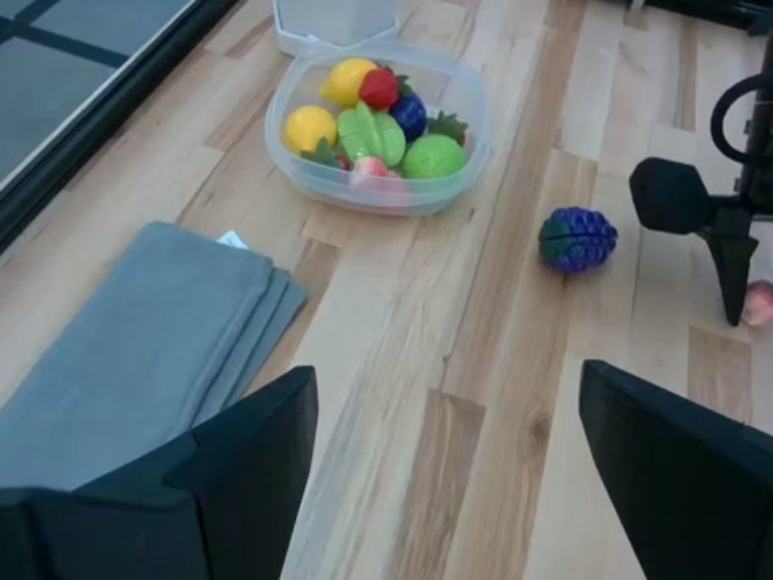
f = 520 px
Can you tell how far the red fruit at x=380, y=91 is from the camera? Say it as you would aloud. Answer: Forty-one centimetres.
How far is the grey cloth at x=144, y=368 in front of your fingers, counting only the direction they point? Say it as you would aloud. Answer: Nineteen centimetres.
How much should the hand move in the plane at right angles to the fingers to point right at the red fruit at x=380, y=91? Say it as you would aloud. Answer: Left: two centimetres; up: seven centimetres.
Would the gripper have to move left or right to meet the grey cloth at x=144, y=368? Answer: Left.
